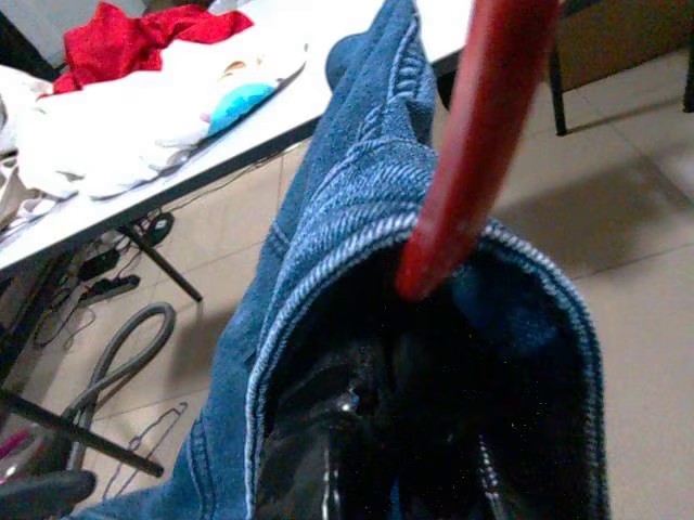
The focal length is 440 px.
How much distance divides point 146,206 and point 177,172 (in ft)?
0.15

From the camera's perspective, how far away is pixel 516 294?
0.07 metres

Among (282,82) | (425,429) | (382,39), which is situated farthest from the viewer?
(282,82)

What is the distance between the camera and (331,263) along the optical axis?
6.5cm

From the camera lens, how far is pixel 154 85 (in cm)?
56.8

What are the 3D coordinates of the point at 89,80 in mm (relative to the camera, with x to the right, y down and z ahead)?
(-349, -236, 594)

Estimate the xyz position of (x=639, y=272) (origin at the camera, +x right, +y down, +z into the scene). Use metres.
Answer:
(0.608, 0.040, 0.895)

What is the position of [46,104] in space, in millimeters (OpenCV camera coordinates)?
(-377, -188, 550)

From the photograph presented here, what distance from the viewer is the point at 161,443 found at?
1131mm

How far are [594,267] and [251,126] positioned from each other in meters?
0.82

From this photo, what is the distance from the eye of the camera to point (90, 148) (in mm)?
542

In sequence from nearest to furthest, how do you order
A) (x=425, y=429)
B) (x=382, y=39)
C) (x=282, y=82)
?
(x=425, y=429) < (x=382, y=39) < (x=282, y=82)

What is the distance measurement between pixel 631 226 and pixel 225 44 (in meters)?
0.92

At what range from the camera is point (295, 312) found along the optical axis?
0.216 ft

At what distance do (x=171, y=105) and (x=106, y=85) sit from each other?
0.540 feet

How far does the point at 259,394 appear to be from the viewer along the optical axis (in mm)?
68

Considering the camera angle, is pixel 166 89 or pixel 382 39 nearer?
pixel 382 39

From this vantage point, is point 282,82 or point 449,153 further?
point 282,82

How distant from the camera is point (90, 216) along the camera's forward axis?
48.9 centimetres

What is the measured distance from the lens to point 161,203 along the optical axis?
0.45 metres

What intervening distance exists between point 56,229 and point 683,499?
3.106 feet

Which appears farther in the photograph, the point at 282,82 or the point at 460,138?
the point at 282,82

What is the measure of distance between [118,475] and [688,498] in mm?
1225
